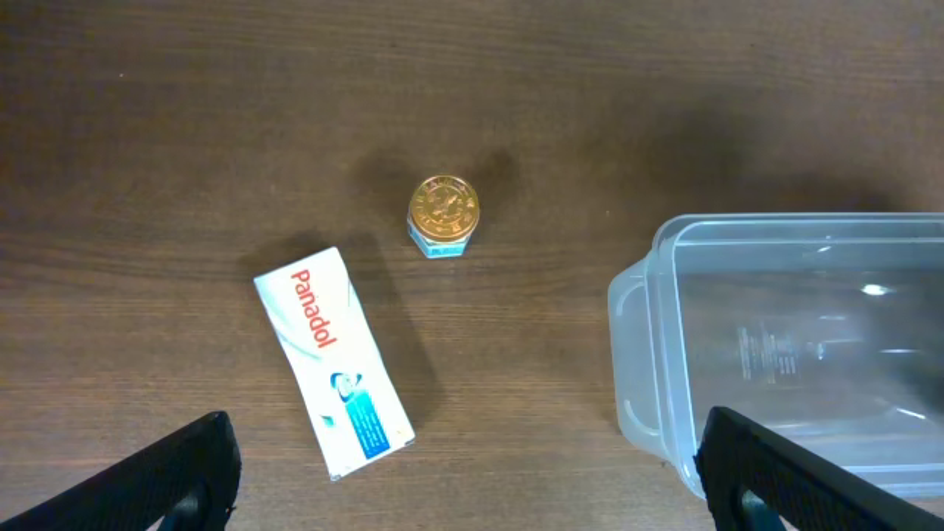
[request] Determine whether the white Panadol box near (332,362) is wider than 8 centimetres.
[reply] Nope.
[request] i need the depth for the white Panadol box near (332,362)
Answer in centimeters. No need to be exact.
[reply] 26
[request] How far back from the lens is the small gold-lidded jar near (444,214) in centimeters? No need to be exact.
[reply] 27
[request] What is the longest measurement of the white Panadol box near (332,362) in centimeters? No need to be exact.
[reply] 12
